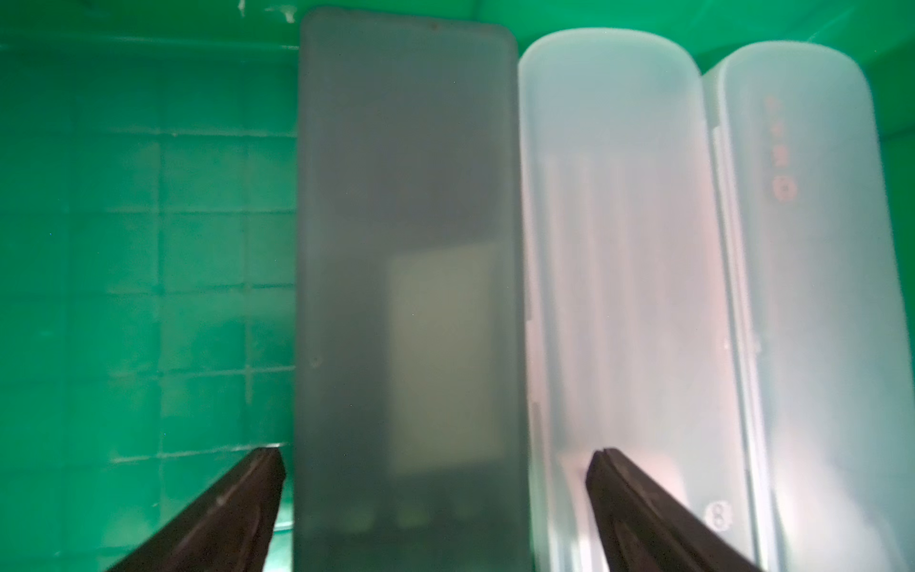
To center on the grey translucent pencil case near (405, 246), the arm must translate left.
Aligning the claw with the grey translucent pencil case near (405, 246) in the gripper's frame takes 0.01 m to the left and 0.05 m up.
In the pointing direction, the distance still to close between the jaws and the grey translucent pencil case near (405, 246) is 0.03 m.
